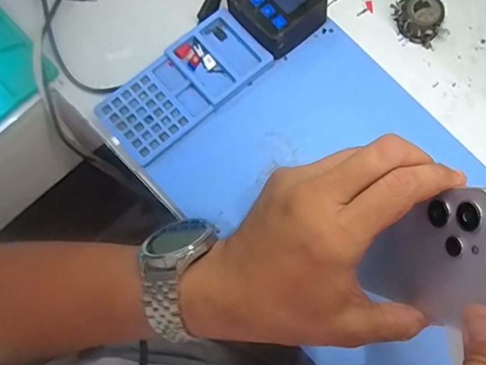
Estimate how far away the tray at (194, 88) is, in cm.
39.7
